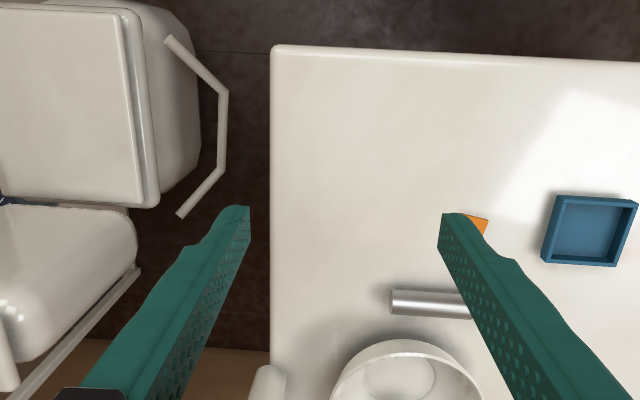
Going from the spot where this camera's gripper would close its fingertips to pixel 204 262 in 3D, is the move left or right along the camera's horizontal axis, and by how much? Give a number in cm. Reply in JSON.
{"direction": "left", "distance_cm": 4.6}

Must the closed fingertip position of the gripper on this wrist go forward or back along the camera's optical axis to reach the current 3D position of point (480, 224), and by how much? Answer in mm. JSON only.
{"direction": "forward", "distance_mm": 480}

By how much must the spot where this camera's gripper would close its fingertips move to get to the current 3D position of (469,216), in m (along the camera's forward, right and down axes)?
(0.477, 0.238, 0.016)

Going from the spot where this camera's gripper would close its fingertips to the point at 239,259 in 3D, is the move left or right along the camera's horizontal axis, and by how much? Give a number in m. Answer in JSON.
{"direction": "left", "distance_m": 0.042}

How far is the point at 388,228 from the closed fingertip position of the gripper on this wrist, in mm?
514

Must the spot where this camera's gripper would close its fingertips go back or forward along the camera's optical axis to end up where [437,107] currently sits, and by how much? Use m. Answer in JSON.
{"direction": "forward", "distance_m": 0.424}

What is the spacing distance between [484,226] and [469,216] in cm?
3.2

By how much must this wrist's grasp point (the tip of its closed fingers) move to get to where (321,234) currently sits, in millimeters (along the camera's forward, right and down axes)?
(512, -8, 49)

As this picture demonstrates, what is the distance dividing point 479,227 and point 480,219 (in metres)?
0.014

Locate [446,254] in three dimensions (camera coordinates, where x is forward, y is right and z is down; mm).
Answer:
(155, 50, 22)

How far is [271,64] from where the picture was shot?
586 millimetres

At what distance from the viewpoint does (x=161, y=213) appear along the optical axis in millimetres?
1518

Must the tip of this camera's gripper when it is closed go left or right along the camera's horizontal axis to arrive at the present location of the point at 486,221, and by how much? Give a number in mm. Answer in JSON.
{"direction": "right", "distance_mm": 267}

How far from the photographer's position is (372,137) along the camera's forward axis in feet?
2.011

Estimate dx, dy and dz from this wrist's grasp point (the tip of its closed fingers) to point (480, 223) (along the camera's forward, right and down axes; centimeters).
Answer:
(48.0, 25.7, 2.8)

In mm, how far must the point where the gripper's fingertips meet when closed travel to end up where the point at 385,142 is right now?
468

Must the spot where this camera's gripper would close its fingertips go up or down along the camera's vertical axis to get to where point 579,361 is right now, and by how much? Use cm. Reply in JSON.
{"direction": "down", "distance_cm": 2.4}

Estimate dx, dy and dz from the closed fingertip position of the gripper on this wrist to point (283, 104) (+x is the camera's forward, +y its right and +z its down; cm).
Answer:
(43.4, -6.7, -16.0)

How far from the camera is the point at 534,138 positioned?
60.0cm
